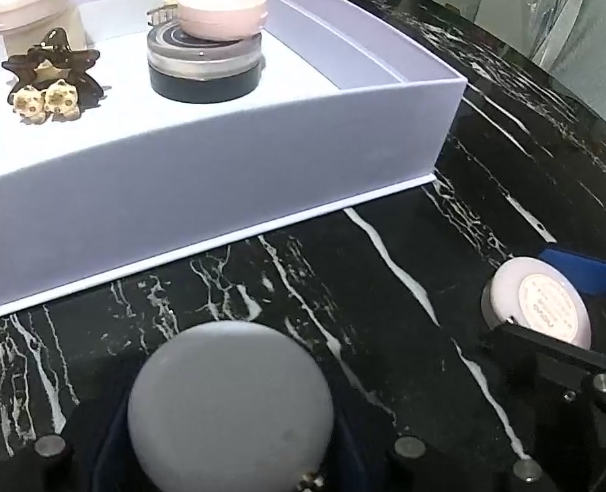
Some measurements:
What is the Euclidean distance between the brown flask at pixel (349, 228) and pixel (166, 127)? The camera can't see the brown flask from here.
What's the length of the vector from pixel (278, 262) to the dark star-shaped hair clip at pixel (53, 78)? 15.7 cm
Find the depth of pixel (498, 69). 33.7 cm
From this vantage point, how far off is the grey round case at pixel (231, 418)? 9.0 cm
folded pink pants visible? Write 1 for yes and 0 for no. 0
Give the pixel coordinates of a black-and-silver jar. (206, 65)
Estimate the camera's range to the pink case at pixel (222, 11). 18.4 cm
